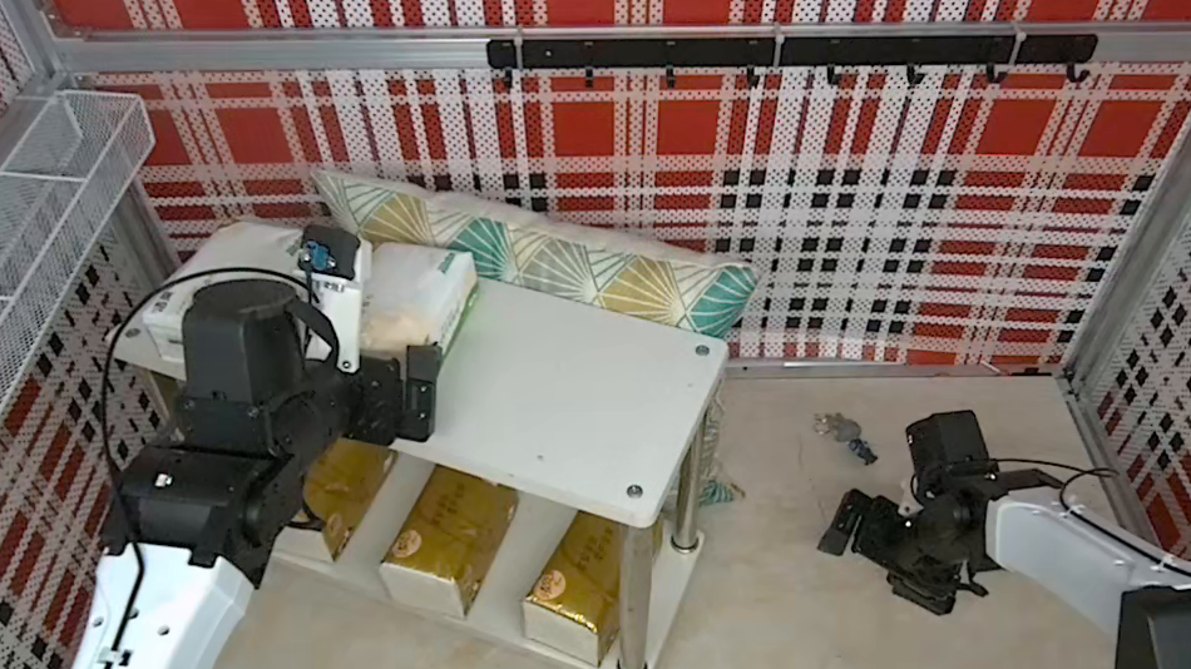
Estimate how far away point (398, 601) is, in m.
0.92
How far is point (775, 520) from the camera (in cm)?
109.8
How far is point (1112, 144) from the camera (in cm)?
102.6
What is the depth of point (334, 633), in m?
0.98
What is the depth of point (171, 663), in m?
0.44
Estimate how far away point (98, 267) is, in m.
1.03
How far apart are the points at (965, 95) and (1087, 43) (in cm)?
12.2
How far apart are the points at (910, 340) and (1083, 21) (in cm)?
44.7
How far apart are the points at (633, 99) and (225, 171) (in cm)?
47.1
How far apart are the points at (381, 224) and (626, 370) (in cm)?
28.5
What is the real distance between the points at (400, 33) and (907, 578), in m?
0.73
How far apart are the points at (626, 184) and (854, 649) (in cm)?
58.7
